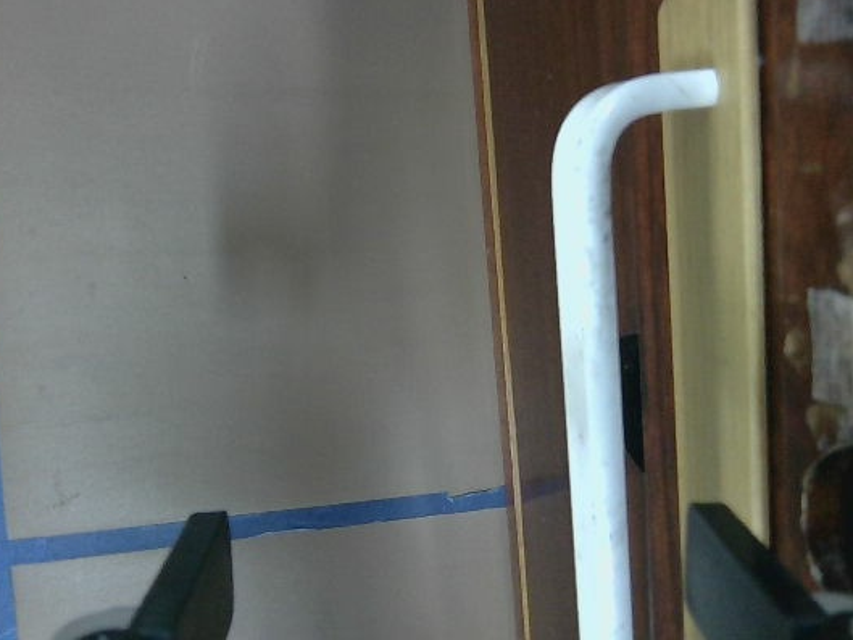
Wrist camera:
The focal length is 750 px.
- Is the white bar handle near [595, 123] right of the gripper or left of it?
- Right.
